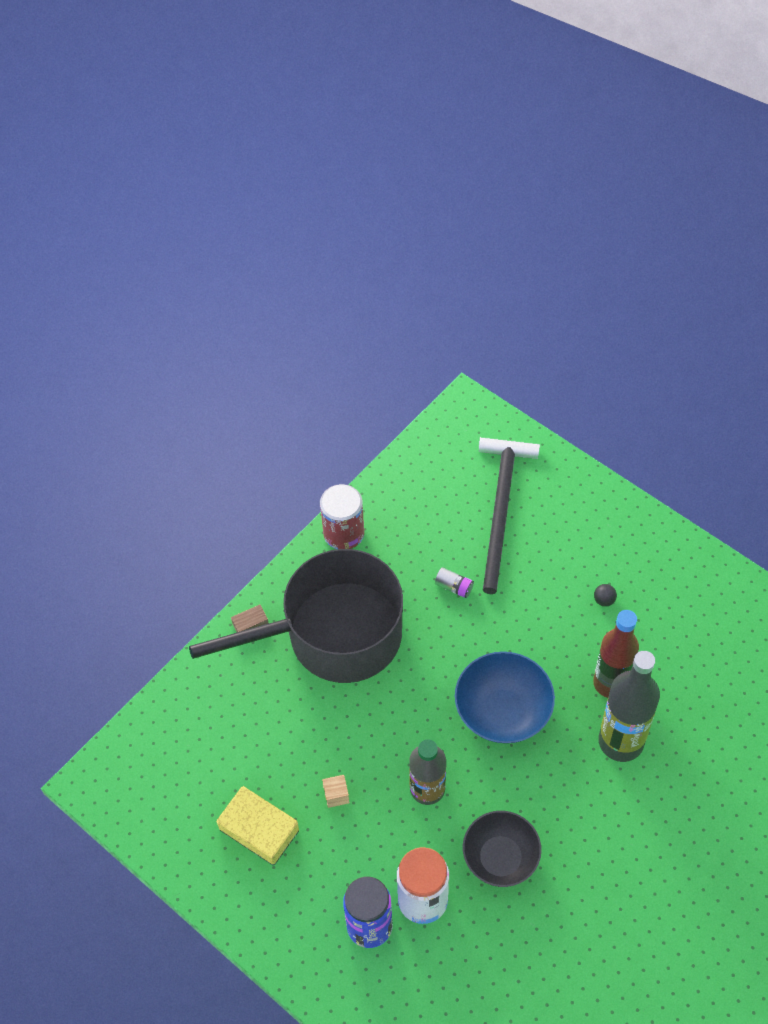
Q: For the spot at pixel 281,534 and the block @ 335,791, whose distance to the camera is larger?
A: spot at pixel 281,534
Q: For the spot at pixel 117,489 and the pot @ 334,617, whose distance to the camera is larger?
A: spot at pixel 117,489
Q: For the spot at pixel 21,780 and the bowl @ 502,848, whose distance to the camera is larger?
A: spot at pixel 21,780
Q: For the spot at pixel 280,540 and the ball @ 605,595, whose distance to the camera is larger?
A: spot at pixel 280,540
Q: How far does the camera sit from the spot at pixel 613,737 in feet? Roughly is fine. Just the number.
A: 8
